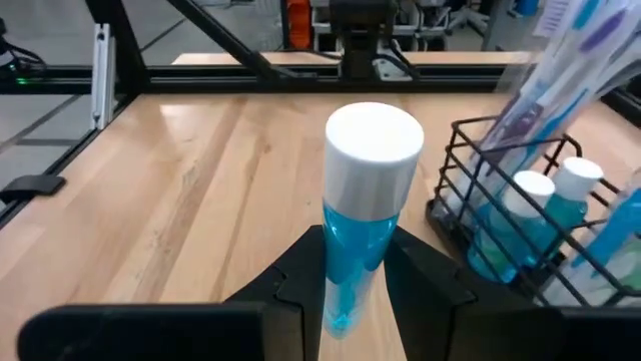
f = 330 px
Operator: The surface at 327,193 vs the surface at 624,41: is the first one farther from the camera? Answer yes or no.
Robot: No.
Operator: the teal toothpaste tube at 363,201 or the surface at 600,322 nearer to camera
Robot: The surface at 600,322.
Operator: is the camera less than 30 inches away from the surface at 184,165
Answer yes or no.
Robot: Yes.
